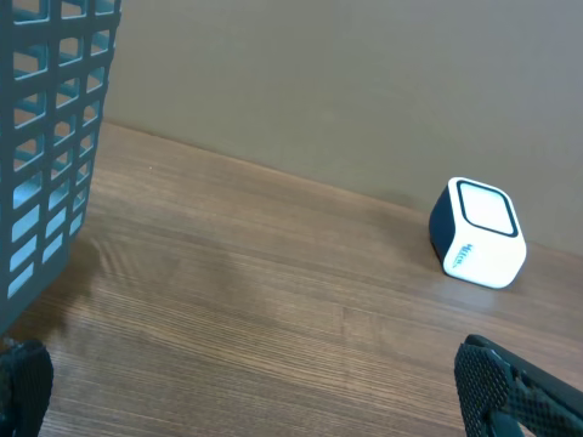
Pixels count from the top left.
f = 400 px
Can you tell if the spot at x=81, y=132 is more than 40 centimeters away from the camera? No.
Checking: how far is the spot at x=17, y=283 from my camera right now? Approx. 23.1 centimeters.
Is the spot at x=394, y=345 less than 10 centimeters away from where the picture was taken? No.
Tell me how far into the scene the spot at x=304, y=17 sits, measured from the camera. Approx. 51.9 centimeters.
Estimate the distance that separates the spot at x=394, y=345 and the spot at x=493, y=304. Approx. 18.0 centimeters.
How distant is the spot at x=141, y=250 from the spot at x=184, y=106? Approx. 29.6 centimeters.
